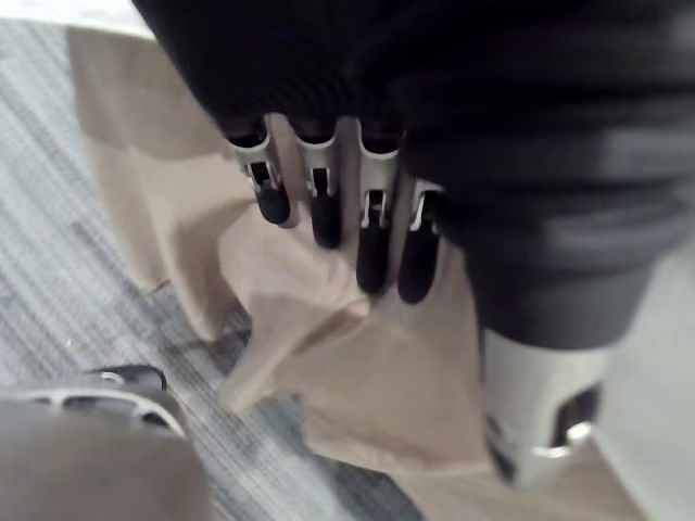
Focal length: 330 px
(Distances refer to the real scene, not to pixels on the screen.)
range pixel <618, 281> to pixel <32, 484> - 0.214 m
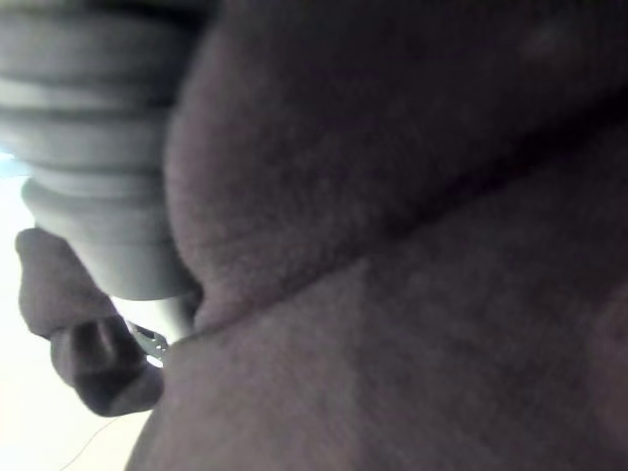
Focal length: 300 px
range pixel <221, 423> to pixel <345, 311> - 0.036 m
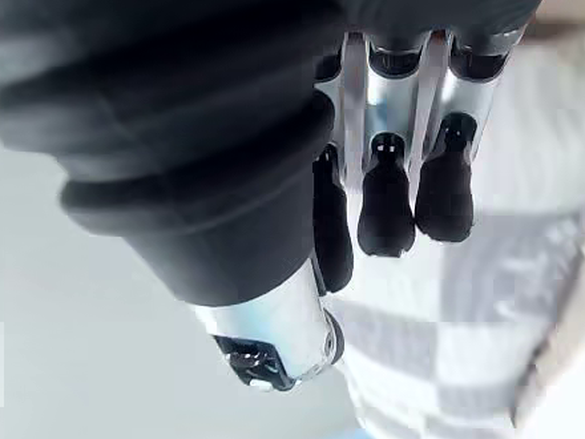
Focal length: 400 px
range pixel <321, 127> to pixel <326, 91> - 0.064 m
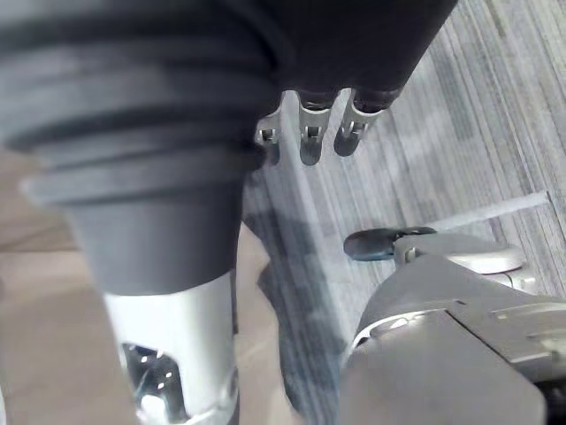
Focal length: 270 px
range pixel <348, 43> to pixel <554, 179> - 0.665 m
